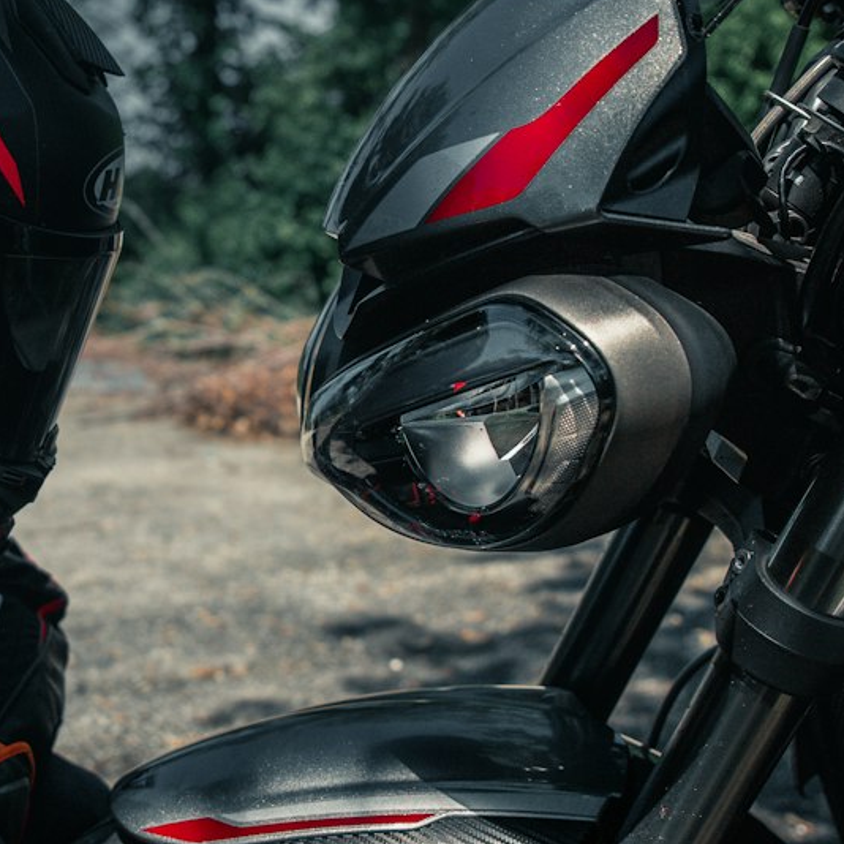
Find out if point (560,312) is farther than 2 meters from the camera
Nope

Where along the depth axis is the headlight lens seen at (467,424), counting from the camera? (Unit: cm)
93.9 centimeters

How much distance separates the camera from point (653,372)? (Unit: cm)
91.7 centimeters

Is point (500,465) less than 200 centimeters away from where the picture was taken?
Yep

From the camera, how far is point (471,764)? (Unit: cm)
110.2 centimeters

